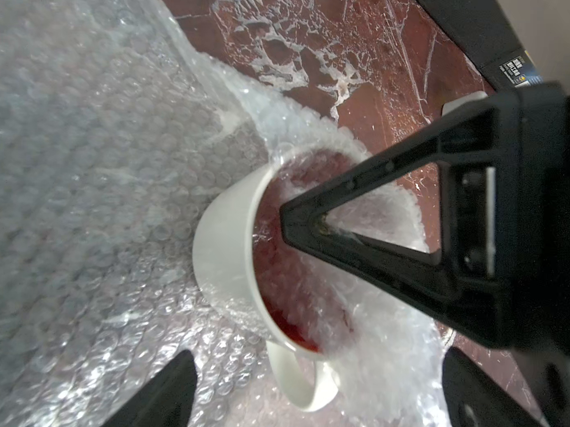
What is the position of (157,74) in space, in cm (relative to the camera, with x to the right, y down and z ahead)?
(-7.4, -7.8, 17.2)

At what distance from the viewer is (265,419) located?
0.580 feet

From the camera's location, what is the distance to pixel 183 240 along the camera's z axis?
6.61 inches

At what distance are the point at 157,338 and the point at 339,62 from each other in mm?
248

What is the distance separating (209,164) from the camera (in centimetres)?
18.1

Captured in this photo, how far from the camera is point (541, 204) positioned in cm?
6.1

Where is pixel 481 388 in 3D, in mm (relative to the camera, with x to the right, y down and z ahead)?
(52, 44, 69)

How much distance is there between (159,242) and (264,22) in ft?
0.566

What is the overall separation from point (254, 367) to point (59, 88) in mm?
176

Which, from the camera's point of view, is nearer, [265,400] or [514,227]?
[514,227]

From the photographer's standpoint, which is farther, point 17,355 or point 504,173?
point 17,355

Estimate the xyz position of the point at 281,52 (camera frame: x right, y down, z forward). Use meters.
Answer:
(-0.002, -0.121, 0.220)

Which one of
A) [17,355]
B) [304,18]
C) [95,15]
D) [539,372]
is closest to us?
[539,372]

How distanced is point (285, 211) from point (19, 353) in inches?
4.93

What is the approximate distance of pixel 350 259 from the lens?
0.329 feet

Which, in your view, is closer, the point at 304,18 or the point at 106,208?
the point at 106,208

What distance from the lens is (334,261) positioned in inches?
4.00

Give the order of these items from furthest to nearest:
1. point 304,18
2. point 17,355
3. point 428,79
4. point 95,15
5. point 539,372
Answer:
1. point 428,79
2. point 304,18
3. point 95,15
4. point 17,355
5. point 539,372

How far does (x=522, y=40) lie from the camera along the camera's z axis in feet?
0.256

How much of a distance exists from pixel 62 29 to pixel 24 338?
0.139 meters

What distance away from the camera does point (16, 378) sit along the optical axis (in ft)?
0.427

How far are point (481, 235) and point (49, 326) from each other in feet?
0.573

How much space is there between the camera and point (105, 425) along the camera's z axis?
0.234 feet
